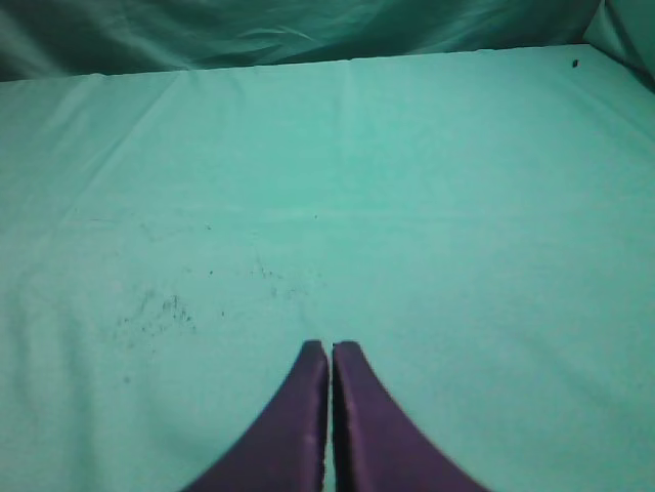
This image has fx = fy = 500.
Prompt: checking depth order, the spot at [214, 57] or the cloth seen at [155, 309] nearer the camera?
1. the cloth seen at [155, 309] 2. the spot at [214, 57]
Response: 1.

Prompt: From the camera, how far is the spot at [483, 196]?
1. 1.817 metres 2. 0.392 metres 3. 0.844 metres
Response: 2.

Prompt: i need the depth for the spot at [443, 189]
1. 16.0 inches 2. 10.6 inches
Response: 1.

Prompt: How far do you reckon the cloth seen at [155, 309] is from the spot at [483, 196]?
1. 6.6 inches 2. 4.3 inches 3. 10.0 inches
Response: 3.

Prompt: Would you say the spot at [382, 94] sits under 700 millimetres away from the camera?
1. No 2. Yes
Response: 2.

